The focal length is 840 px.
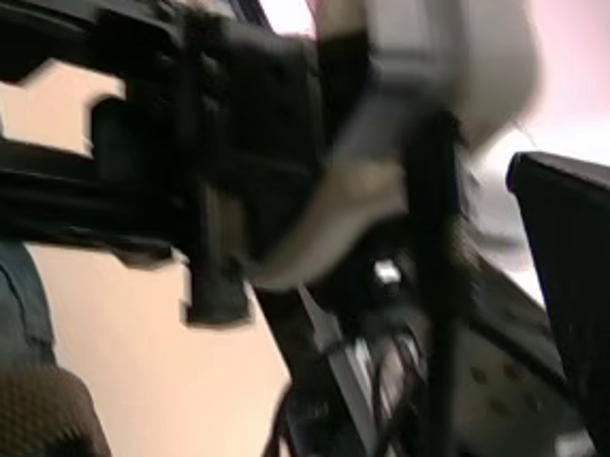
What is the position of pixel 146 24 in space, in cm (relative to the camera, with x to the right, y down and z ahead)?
(-3.5, -4.5, 17.9)

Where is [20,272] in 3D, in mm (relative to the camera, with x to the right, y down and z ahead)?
(-122, 19, 351)

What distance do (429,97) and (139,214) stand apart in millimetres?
65

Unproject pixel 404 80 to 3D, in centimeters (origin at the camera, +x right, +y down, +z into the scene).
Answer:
(1.5, -2.3, 13.3)

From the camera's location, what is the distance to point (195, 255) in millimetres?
167

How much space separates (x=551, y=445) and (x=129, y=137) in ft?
0.541

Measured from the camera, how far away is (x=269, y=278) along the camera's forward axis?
7.08 inches

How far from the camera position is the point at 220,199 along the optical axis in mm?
170

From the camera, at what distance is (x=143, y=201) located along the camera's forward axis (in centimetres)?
16.9

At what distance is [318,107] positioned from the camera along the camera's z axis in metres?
0.163

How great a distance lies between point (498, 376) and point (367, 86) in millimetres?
151

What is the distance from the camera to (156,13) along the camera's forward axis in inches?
7.17

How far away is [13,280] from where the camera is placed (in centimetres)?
34.3

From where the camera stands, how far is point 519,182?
0.108 meters

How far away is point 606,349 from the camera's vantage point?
0.088 meters

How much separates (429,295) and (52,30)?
0.308 feet
